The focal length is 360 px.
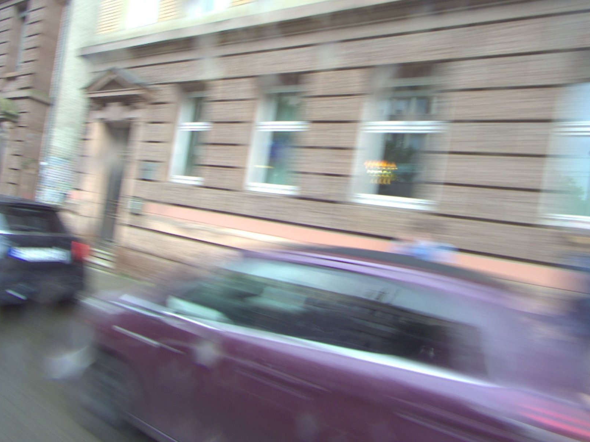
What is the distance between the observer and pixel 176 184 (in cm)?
753

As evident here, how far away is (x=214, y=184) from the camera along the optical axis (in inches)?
265

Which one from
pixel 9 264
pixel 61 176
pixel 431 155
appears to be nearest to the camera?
pixel 9 264

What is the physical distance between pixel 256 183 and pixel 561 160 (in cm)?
454

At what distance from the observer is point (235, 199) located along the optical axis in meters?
6.46

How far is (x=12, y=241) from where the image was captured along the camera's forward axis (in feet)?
13.7

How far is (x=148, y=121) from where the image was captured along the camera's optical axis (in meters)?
7.77

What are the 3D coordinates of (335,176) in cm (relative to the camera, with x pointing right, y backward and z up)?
(61, -564, 65)

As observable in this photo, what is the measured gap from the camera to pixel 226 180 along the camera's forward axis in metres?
6.56

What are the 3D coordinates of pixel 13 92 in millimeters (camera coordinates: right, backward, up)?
(-8488, -10819, 3743)

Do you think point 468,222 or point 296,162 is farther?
point 296,162

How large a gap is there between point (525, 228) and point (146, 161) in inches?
271

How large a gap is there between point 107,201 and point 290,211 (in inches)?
209

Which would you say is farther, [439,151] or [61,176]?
[61,176]

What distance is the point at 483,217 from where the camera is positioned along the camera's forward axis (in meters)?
4.60

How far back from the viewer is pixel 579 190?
461cm

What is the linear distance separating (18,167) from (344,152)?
10067mm

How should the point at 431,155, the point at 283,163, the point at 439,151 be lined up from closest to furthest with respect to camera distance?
the point at 439,151
the point at 431,155
the point at 283,163

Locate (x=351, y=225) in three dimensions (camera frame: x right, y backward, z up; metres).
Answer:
(0.83, -5.36, -0.06)

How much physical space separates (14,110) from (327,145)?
10.3 metres

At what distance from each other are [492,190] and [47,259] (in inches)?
222

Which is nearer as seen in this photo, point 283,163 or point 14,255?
point 14,255

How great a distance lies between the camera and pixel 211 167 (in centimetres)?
683
